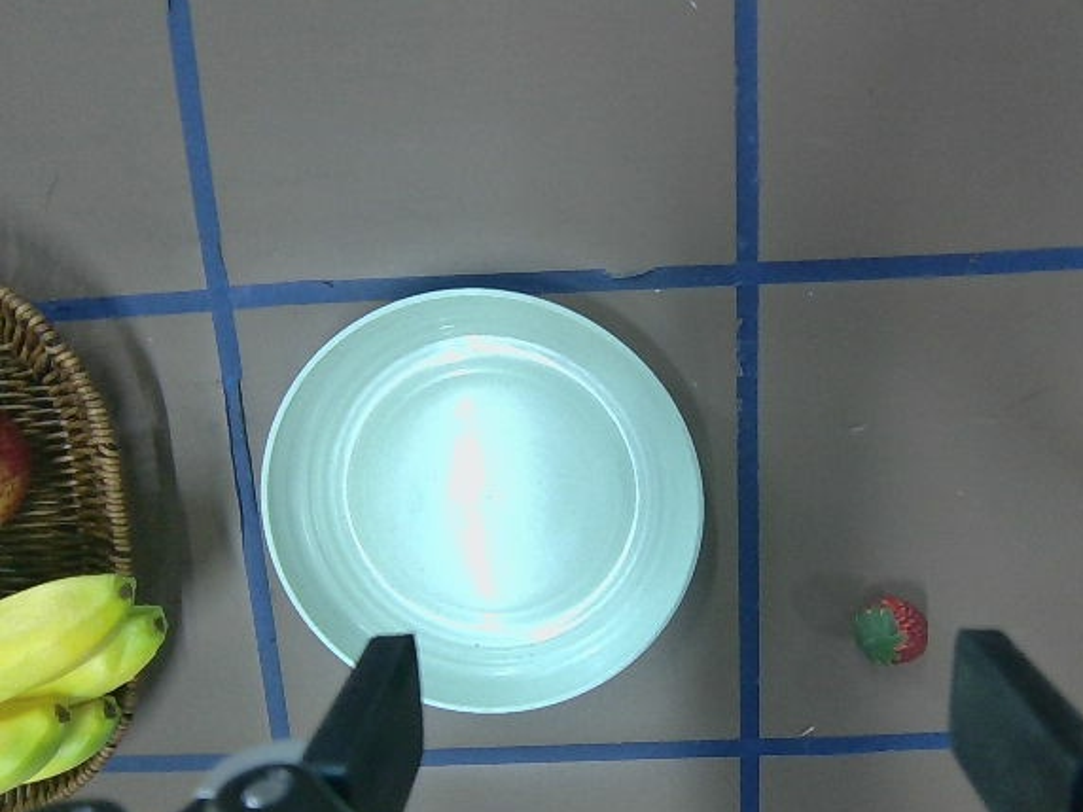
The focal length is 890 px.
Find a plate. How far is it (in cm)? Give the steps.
Pixel: (481, 481)
Edge pixels: (284, 399), (680, 597)
Apparent size = √((680 − 284)² + (597 − 399)²) = 443 px
Real size ≈ 19.8 cm
Distance from the camera = focal length × real size / apparent size = 890 × 19.8 / 443 = 39.8 cm
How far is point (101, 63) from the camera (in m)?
0.382
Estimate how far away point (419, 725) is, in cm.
14.5
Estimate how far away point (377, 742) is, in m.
0.120
